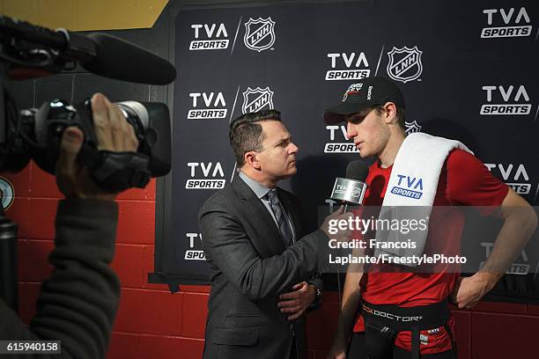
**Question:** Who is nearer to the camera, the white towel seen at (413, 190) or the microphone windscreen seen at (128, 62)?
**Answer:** The microphone windscreen

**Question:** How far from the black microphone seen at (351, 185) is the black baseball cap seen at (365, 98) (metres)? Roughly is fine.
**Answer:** 0.3 meters

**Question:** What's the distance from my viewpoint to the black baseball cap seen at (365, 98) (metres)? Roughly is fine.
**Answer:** 2.2 meters

